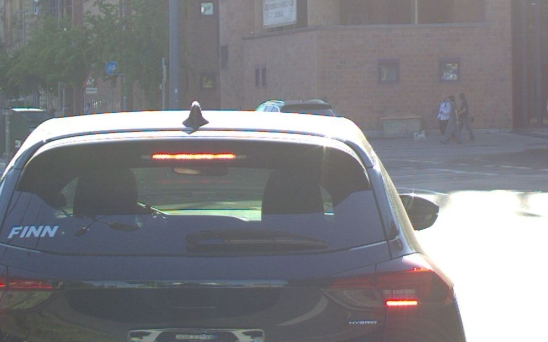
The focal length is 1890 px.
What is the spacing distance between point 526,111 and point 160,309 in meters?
69.8

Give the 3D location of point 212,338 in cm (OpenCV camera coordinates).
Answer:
(-17, 47, 528)

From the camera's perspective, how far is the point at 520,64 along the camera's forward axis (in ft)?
244

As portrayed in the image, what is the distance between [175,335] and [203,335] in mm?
101

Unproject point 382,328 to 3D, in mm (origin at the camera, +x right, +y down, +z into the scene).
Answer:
(310, 448, 5414)

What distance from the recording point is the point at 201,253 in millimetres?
5433

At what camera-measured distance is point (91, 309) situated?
210 inches

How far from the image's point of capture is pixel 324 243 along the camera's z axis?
5314 mm

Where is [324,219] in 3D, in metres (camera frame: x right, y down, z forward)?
(0.15, 0.14, 5.61)

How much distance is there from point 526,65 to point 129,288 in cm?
6982

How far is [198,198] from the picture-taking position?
5687 millimetres

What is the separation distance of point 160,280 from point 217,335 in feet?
0.73

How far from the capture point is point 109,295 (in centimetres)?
517

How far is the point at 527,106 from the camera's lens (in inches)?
2927

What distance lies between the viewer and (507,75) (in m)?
74.3

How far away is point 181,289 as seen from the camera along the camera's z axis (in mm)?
5274

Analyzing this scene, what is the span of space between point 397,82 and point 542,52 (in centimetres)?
591

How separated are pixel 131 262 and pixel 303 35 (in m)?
73.9
